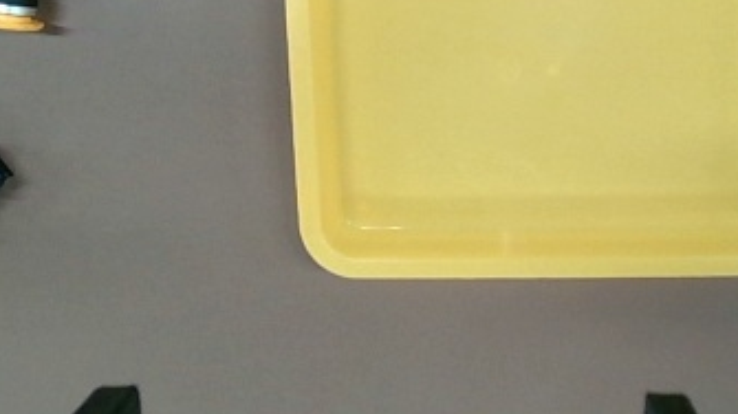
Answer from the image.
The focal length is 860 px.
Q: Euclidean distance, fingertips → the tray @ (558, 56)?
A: The tray @ (558, 56) is 40.6 centimeters away.
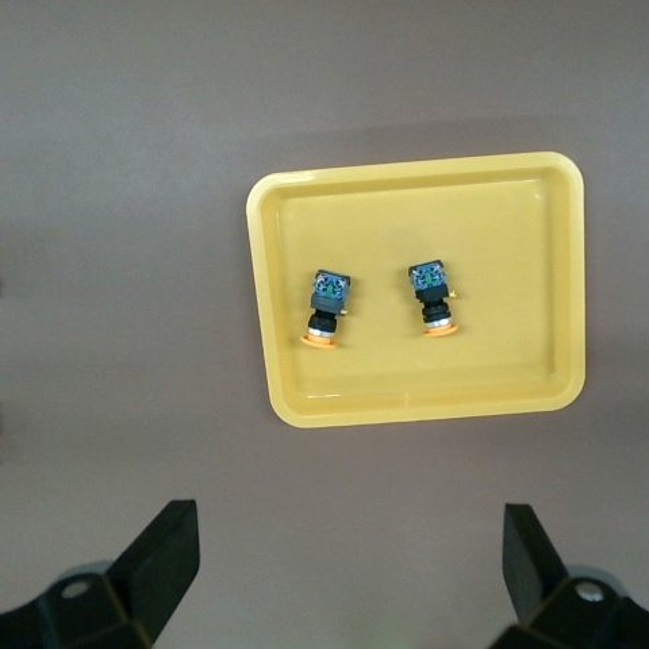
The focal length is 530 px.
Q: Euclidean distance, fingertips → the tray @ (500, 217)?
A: The tray @ (500, 217) is 43.6 centimeters away.
